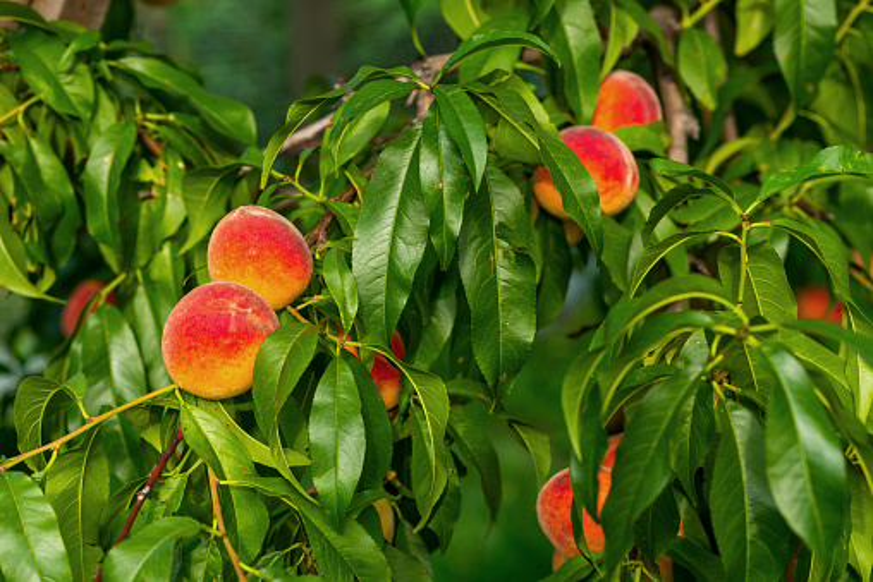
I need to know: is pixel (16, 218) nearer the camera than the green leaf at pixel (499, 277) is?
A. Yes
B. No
B. No
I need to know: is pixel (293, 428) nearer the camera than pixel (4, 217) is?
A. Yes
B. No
A. Yes
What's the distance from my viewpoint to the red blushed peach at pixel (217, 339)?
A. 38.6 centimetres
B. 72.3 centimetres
B. 72.3 centimetres
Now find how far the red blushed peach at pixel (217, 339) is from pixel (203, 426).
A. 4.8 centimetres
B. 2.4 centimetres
A. 4.8 centimetres
